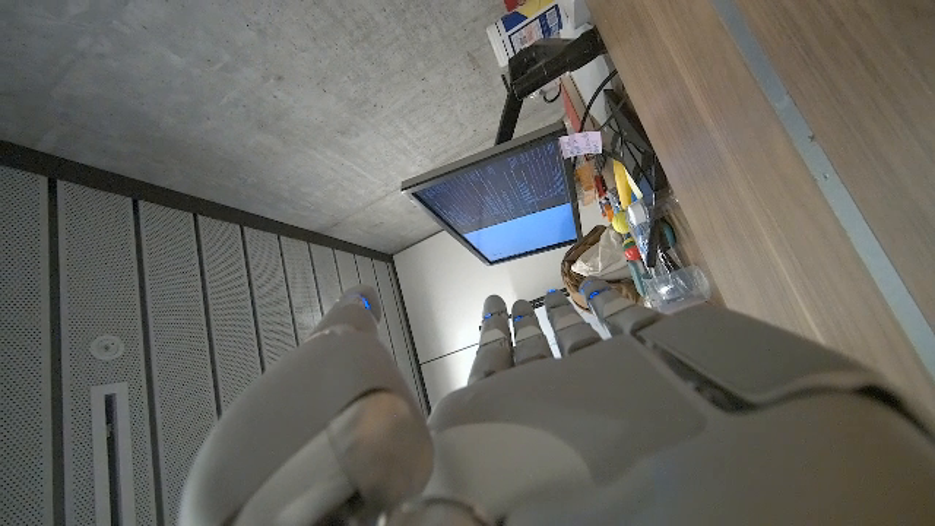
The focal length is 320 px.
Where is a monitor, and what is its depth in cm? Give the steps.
Position in the image: (498, 197)
Edge pixels: (443, 227), (573, 180)
Size in the image = √((573 - 443)² + (227 - 180)²) = 138 px
Real size ≈ 36.2 cm
Depth = focal length · real size / size in the image = 320 · 36.2 / 138 = 83.9 cm
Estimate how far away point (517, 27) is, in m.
0.914
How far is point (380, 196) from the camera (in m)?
1.844
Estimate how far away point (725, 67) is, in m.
0.270
